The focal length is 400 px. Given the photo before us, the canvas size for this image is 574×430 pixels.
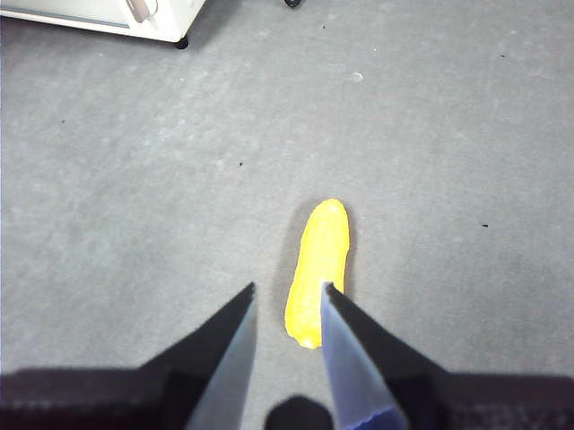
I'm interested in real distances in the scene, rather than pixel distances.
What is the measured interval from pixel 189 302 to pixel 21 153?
0.260m

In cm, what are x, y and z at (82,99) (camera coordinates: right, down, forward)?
(-24.6, -13.3, 47.3)

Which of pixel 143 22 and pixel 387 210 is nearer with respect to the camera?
pixel 387 210

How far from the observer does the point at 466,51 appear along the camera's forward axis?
50.0 centimetres

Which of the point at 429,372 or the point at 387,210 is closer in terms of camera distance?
the point at 429,372

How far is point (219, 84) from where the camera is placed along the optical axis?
0.482 metres

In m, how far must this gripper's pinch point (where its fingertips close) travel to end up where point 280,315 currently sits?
0.221

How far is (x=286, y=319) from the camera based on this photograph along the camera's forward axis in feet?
1.052

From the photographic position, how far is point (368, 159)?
0.424 m

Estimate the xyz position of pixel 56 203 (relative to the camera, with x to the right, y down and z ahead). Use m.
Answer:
(-0.237, -0.010, 0.404)

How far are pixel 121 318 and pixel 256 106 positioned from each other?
0.265m

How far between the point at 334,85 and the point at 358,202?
162 mm

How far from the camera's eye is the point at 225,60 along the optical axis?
1.647ft

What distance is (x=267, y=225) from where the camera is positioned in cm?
38.9

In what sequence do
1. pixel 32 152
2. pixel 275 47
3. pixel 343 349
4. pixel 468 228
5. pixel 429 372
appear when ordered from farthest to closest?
pixel 275 47 > pixel 32 152 > pixel 468 228 > pixel 343 349 > pixel 429 372

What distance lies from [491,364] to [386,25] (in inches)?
16.55

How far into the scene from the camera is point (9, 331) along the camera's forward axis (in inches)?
13.49

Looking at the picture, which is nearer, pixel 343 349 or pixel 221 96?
pixel 343 349

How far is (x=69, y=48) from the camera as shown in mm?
517

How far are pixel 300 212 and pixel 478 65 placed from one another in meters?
0.292

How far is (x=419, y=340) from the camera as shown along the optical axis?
0.333 metres

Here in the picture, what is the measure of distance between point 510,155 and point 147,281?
381mm

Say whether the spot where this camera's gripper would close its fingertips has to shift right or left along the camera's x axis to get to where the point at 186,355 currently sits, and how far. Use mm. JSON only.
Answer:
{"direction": "left", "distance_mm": 22}

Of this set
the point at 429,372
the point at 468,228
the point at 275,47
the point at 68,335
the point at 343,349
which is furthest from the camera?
the point at 275,47

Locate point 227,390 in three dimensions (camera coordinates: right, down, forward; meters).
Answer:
(-0.015, 0.039, 0.089)

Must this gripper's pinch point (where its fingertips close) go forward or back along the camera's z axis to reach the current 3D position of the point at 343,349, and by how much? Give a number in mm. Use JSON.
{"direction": "back", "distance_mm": 34}

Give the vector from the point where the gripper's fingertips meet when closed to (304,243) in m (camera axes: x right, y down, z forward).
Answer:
(0.009, 0.000, 0.212)
